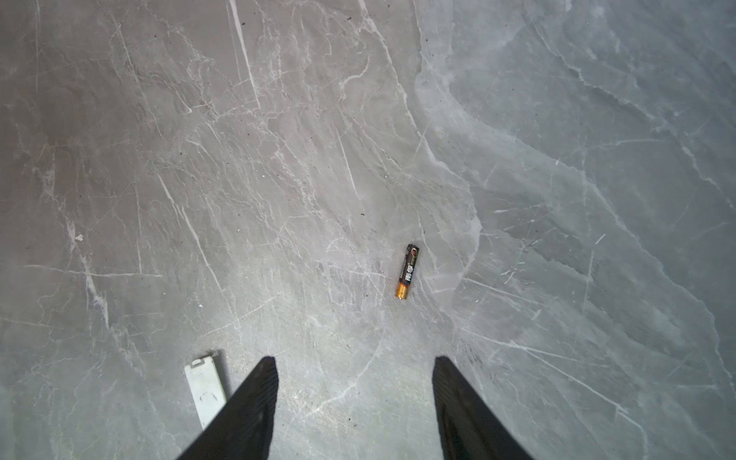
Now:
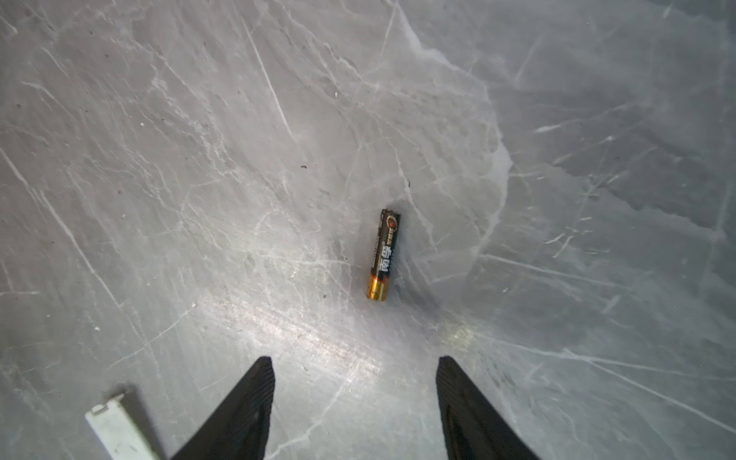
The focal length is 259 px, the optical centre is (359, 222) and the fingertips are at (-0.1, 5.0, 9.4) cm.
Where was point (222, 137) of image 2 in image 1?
[314, 190]
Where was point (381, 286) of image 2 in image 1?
[405, 290]
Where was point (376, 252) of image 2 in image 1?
[403, 269]
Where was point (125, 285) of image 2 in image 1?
[229, 276]
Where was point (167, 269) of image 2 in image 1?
[262, 268]
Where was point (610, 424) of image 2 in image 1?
[538, 393]
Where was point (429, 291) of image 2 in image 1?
[432, 298]
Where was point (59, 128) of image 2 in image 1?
[206, 170]
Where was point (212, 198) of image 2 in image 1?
[302, 226]
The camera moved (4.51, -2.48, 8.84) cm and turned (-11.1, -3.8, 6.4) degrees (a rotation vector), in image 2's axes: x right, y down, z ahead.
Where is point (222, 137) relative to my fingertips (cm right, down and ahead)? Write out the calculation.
Match in image 1: (314, 190)
Lens distortion: small
Without the rotation = (314, 190) rotated by (11.1, 3.8, -6.4) degrees = (324, 142)
Disparity in x = 324 - 222 = 102 px
Pixels from centre = 324 - 359 = -35 px
Depth = (focal length · move right - pixels from centre · move ahead) / disparity = (259 · 4.51 - (-35) · 8.84) / 102 = (1168.09 - (-309.4)) / 102 = 1477.49 / 102 = 14.5 cm
Right of the camera ≈ -7.7 cm
Down from the camera ≈ -4.5 cm
Offset = (right, down, depth) - fingertips = (-7.7, -4.5, 14.5) - (-0.1, 5.0, 9.4) = (-7.6, -9.5, 5.1) cm
Between the fingers? no
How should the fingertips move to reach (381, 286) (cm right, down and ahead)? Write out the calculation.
Match in image 1: (405, 290)
Lens distortion: small, but non-square pixels can throw off triangulation
Estimated depth ≈ 12.8 cm
Right of the camera ≈ 1.1 cm
Down from the camera ≈ 3.0 cm
Offset = (right, down, depth) - fingertips = (1.1, 3.0, 12.8) - (-0.1, 5.0, 9.4) = (1.2, -2.0, 3.4) cm
Between the fingers? no
